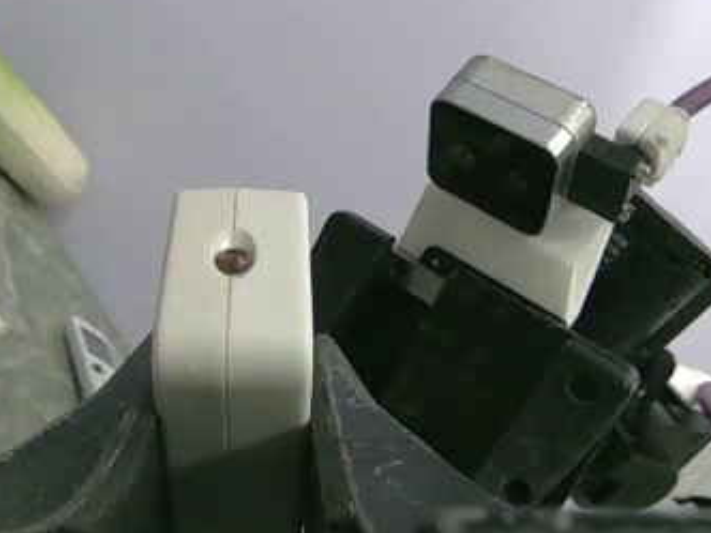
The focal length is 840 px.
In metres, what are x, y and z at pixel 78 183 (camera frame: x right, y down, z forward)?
(-0.280, -0.084, 0.823)

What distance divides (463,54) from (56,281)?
459 millimetres

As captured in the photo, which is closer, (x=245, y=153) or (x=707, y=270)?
(x=707, y=270)

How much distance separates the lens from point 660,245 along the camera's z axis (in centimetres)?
29.8

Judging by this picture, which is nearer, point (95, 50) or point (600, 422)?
point (600, 422)

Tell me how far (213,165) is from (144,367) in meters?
0.766

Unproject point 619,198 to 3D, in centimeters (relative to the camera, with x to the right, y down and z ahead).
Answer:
(7.2, -1.9, 23.6)

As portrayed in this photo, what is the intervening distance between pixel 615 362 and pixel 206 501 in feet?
0.491

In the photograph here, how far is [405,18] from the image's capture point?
856 mm

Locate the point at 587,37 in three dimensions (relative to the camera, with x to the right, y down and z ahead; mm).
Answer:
(230, -229, 852)

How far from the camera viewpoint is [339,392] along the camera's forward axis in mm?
116

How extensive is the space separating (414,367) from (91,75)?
736mm

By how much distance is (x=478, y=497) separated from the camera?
8.5 cm

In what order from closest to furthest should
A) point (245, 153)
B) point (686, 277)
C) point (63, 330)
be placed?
point (686, 277) < point (63, 330) < point (245, 153)

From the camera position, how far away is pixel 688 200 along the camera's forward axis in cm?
86.5

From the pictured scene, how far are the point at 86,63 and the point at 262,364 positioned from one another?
0.863 metres

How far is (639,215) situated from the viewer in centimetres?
29.7

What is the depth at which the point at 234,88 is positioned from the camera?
86.6 centimetres

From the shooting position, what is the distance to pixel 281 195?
11.8cm

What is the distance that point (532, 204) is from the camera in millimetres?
239

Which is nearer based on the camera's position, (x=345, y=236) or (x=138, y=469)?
(x=138, y=469)

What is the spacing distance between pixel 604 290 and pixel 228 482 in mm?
222

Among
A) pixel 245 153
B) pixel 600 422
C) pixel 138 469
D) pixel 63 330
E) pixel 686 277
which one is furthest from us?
pixel 245 153
